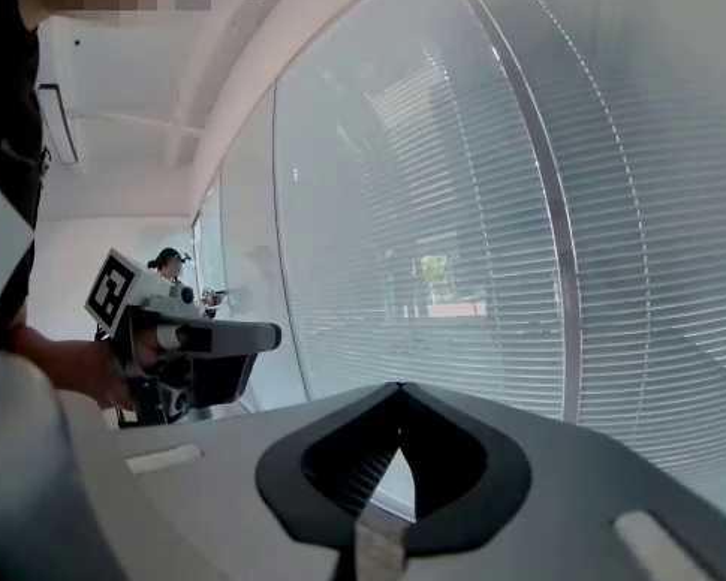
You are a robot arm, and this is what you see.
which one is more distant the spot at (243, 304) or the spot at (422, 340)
the spot at (243, 304)
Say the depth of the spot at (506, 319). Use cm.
46.9 centimeters
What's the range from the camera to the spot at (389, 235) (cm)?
66.8 centimeters
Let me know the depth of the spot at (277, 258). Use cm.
114.5 centimeters
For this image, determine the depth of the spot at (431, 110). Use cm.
50.8 centimeters
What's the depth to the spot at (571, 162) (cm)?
30.6 centimeters
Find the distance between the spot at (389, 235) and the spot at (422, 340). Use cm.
32.9 centimeters
